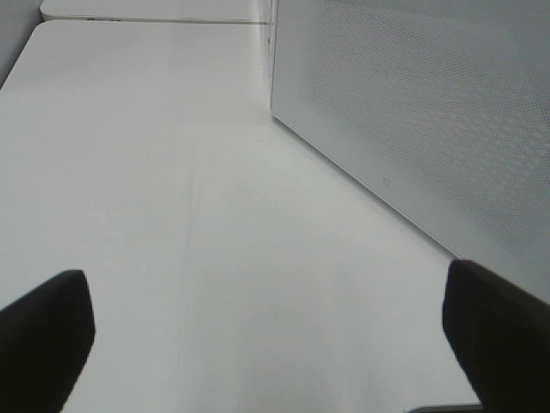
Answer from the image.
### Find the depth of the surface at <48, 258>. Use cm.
41.2 cm

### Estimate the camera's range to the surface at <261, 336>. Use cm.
37.6 cm

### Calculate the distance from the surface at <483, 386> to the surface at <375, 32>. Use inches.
12.4 in

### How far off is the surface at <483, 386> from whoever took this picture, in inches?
4.2 in

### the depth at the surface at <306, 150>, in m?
0.514 m

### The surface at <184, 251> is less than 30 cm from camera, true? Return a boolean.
false

